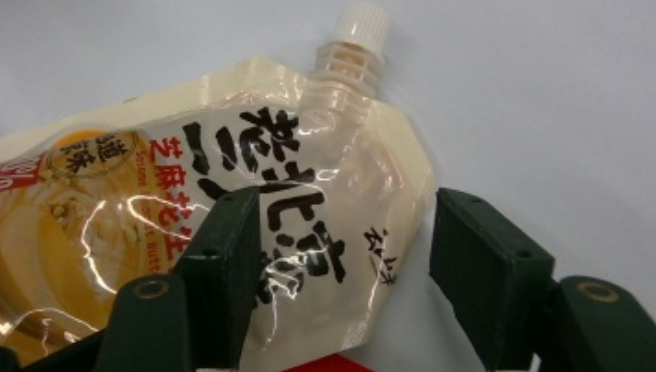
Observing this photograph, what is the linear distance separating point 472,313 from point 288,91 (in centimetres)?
8.5

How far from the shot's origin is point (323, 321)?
10.0cm

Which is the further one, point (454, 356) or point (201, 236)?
point (454, 356)

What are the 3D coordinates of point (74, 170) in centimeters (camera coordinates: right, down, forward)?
(-6.9, -0.4, 10.6)

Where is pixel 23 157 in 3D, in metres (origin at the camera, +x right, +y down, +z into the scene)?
(-0.091, -0.009, 0.116)

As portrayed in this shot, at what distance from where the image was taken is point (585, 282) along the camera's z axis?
0.220 ft

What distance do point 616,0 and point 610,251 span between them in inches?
3.70

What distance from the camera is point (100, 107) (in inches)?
5.35

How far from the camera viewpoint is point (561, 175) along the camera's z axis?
124 millimetres

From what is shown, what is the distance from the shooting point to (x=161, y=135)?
0.119m

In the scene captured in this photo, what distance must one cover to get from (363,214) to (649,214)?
8.5 centimetres

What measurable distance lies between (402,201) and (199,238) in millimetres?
56

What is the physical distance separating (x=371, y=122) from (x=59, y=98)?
0.360 ft

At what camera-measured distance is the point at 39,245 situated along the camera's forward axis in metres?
0.093

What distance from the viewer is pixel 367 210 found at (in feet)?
0.351

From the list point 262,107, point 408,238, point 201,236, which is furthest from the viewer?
point 262,107

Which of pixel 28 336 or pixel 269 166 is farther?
pixel 269 166

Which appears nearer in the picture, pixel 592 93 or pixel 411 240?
pixel 411 240

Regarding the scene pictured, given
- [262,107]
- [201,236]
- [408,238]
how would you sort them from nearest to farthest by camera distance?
[201,236] → [408,238] → [262,107]

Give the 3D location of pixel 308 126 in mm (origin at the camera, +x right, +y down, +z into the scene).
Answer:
(-6, -18, 122)

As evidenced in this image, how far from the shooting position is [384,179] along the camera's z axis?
0.111m

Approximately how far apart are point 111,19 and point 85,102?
37 mm

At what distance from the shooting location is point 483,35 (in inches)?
5.66
